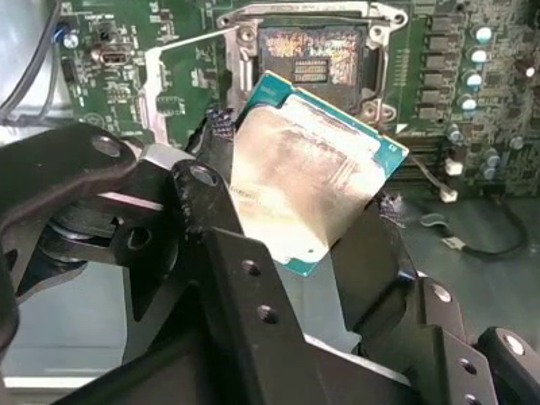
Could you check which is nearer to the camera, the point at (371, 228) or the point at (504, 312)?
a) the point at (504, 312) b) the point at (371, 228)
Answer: b) the point at (371, 228)
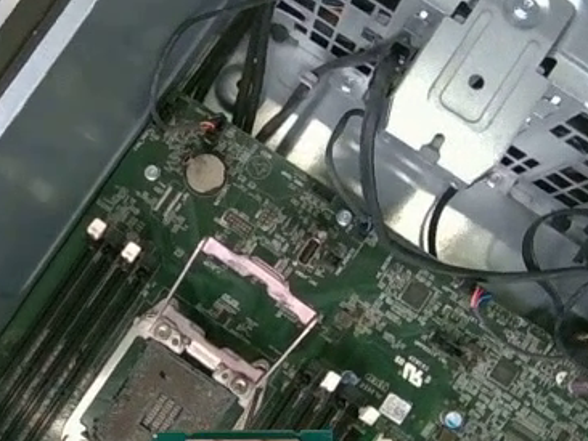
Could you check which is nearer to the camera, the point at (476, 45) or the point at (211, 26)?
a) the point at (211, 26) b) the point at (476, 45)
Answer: b) the point at (476, 45)
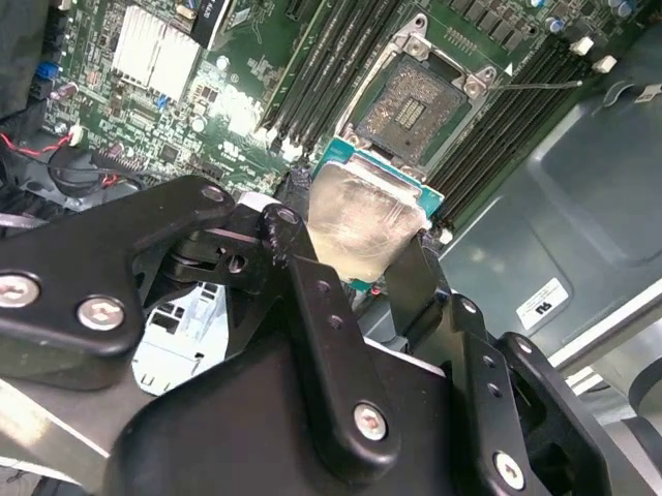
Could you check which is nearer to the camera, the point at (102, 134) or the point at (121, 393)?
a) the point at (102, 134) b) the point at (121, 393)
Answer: b) the point at (121, 393)
